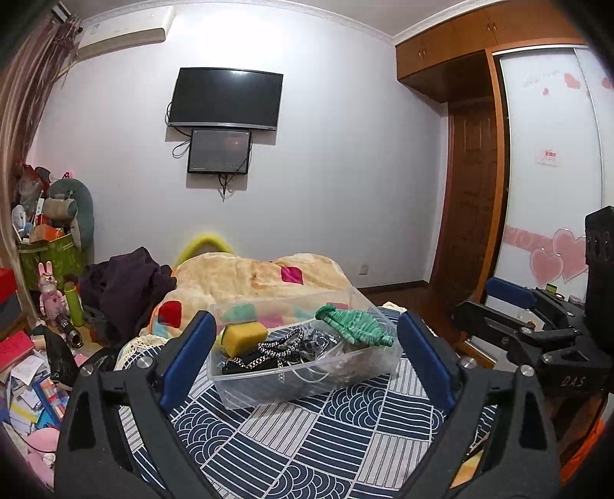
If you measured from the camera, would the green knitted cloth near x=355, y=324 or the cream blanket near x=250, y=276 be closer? green knitted cloth
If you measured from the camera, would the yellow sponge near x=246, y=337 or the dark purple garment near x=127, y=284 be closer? yellow sponge
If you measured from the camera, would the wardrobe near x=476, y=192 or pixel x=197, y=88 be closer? pixel x=197, y=88
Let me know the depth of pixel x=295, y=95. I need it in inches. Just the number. 57.2
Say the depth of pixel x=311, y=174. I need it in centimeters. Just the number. 166.1
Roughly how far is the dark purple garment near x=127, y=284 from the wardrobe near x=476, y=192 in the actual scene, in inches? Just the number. 98.3
